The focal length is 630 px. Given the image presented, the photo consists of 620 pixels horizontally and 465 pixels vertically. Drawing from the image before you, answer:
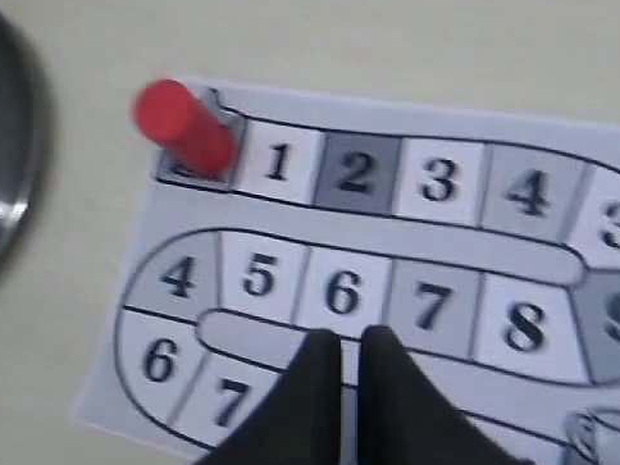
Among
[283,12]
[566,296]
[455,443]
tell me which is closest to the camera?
[455,443]

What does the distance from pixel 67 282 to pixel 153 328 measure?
6.4 cm

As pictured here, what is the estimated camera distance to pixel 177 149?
33.4 cm

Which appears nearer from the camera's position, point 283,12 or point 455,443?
point 455,443

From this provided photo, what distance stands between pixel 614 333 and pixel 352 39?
21.4cm

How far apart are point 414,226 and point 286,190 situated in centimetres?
7.6

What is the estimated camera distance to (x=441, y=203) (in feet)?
1.091

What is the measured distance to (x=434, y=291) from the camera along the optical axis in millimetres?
322

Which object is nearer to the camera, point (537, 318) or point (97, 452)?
point (537, 318)

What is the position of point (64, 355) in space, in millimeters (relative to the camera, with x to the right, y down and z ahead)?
(-139, 70, 367)

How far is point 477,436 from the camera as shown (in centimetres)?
7.7

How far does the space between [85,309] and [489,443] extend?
33.3cm

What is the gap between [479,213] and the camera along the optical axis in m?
0.326

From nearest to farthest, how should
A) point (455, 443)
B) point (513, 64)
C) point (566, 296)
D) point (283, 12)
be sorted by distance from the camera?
point (455, 443) < point (566, 296) < point (513, 64) < point (283, 12)

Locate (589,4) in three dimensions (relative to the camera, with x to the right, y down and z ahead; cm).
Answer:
(15.1, -12.3, 33.9)

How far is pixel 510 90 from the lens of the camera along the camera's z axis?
33.8 centimetres

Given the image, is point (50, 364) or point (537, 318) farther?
point (50, 364)

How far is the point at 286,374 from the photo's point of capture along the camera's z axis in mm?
97

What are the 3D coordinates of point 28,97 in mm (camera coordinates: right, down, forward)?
(-177, -85, 405)

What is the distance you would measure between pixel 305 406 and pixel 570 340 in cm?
24.8

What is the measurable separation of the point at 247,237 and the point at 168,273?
0.166 feet

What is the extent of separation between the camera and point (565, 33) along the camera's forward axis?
33.8 centimetres

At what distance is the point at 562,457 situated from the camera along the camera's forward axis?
0.286m
